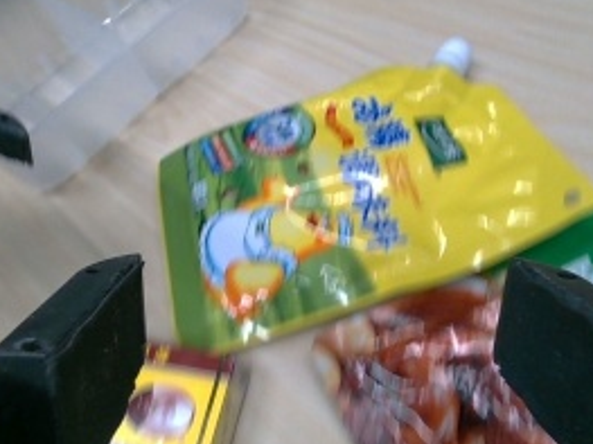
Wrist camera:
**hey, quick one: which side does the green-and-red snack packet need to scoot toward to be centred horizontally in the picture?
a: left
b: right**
a

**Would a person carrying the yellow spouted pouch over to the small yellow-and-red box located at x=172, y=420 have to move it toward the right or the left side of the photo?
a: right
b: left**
b

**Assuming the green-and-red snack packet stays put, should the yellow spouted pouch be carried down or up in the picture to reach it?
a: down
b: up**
a

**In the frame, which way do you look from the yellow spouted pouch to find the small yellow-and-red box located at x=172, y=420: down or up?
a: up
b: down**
b

